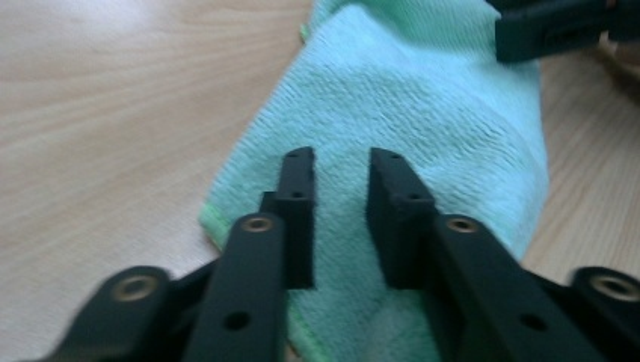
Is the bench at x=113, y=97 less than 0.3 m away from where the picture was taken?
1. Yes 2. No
1
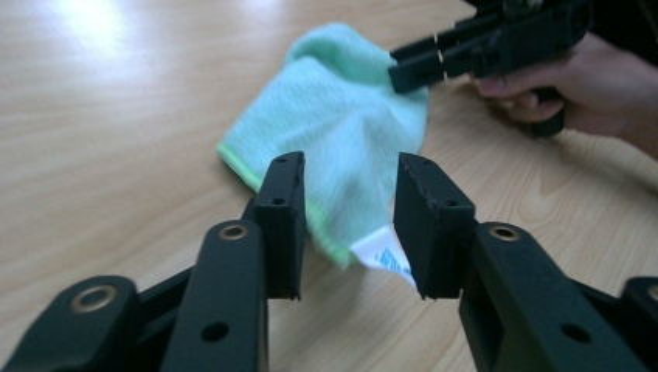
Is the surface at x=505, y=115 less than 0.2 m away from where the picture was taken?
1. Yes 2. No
2
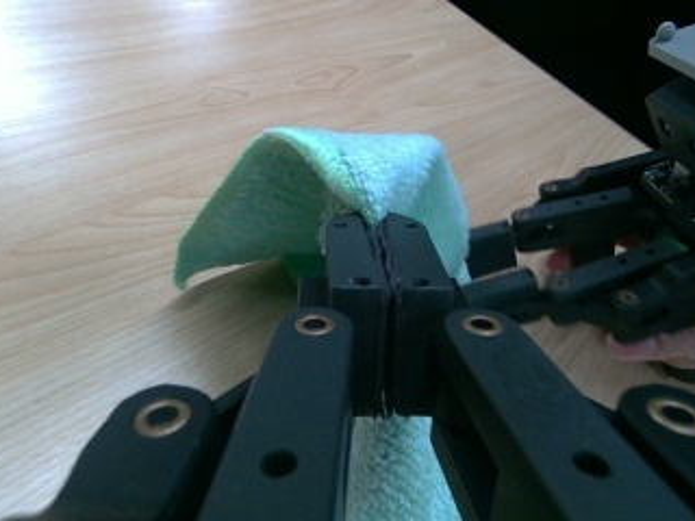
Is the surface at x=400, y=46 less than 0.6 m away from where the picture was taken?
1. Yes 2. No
1
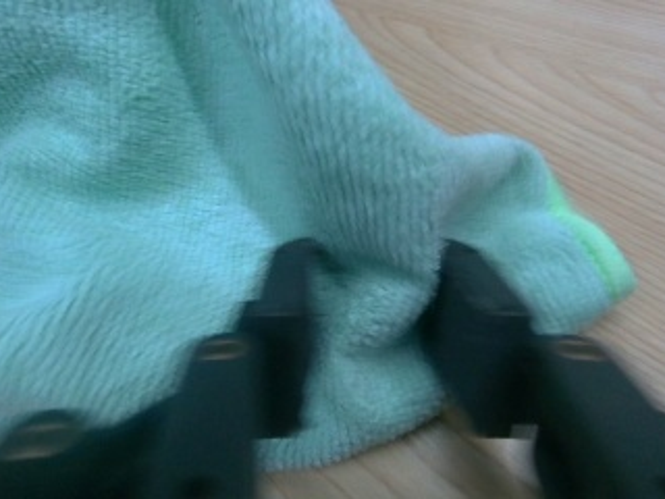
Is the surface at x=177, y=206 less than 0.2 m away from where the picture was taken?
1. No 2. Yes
2
